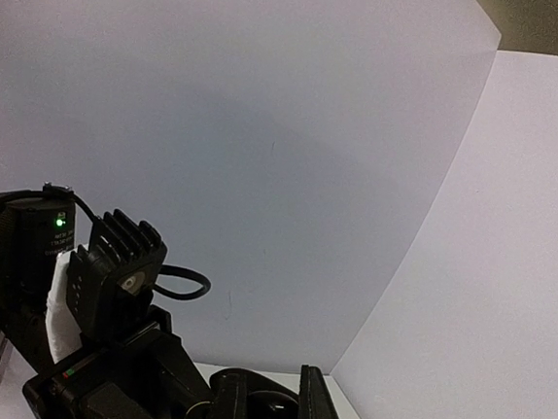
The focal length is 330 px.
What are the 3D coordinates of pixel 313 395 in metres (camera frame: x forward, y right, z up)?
(0.076, 0.009, -0.047)

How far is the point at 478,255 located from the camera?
1.897 feet

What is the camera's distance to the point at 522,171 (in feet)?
1.771

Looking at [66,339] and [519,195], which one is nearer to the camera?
[66,339]

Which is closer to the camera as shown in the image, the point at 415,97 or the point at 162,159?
the point at 162,159

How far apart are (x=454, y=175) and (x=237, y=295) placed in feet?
1.768

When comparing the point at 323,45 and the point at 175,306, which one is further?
the point at 175,306

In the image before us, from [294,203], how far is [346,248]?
0.163 m

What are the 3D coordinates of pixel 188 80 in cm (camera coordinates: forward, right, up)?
(45.2, -13.1, 19.0)

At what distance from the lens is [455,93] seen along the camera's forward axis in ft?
2.131

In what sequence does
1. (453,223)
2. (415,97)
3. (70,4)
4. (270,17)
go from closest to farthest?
(70,4) < (270,17) < (415,97) < (453,223)

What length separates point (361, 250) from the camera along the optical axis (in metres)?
0.684

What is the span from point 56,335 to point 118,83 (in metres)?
0.396

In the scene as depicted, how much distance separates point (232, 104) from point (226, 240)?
225mm

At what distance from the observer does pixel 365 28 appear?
1.720 feet

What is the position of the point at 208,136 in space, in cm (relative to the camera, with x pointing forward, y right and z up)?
(49.1, -10.6, 11.1)

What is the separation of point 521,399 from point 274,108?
0.642m

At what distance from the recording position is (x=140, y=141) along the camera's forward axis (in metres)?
0.456

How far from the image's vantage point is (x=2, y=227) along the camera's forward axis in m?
0.153

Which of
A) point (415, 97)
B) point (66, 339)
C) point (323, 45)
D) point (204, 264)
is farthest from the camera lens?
point (415, 97)

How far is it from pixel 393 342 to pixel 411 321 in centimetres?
6.6

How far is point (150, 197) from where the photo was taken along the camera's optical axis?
0.487 metres

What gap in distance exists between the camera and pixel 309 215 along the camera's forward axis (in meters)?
0.605
